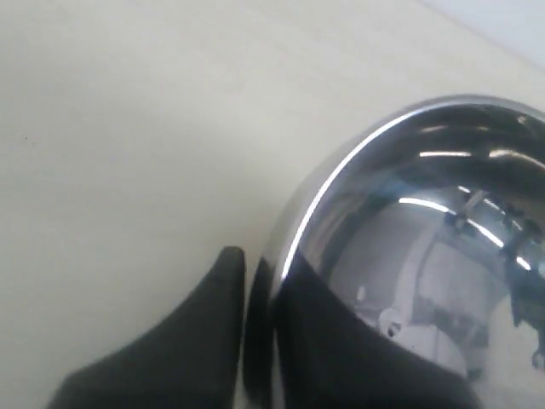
Please identify which of pixel [44, 145] and pixel [209, 351] is nearest the camera. Pixel [209, 351]
What is the depth value of pixel [412, 262], in centimeters? 15.8 cm
Please tell me the depth of pixel [483, 267] as seen from the camera. [centimeters] 16.7 cm
Work out how far pixel [218, 251] is from the camera's viewpoint. [centimeters] 16.6 cm
Let me know whether pixel [301, 336] is farther from the camera than 4 cm. Yes
Estimate the distance from the camera to pixel [72, 144]. [centimeters] 15.3 cm
